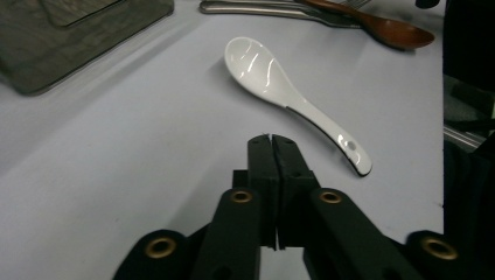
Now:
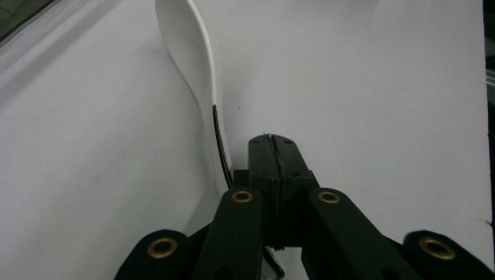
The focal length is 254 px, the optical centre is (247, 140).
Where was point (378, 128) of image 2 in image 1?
[364, 137]
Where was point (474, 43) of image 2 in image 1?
[435, 91]
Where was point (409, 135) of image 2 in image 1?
[386, 144]
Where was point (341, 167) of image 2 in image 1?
[337, 158]
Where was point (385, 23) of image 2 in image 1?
[372, 70]
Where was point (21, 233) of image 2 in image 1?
[117, 171]
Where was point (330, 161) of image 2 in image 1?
[330, 153]
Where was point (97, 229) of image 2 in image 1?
[167, 175]
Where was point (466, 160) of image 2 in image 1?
[426, 164]
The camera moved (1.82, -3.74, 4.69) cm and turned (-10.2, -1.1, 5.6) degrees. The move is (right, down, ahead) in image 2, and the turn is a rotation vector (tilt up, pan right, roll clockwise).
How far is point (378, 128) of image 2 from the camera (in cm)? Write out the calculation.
Same point in image 1: (364, 137)
Lens distortion: small
Corrected for the turn = (364, 137) rotated by (10.2, 1.1, -5.6) degrees = (370, 79)
Shift in y = 79 - 128 = -49 px
Pixels from centre = 79 - 140 = -61 px
Depth = (focal length · move down - pixels from centre · move ahead) / shift = (254 · (-3.74) - (-61) · 4.69) / (-49) = (-949.96 - (-286.09)) / (-49) = -663.87 / (-49) = 13.5 cm
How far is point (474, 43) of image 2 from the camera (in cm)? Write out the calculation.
Same point in image 1: (435, 91)
Lens distortion: small
Corrected for the turn = (435, 91) rotated by (10.2, 1.1, -5.6) degrees = (446, 21)
Shift in x = 446 - 474 = -28 px
Pixels from centre = 446 - 247 = 199 px
Depth = (focal length · move right - pixels from centre · move ahead) / shift = (254 · 1.82 - 199 · 4.69) / (-28) = (462.28 - 933.31) / (-28) = -471.03 / (-28) = 16.8 cm
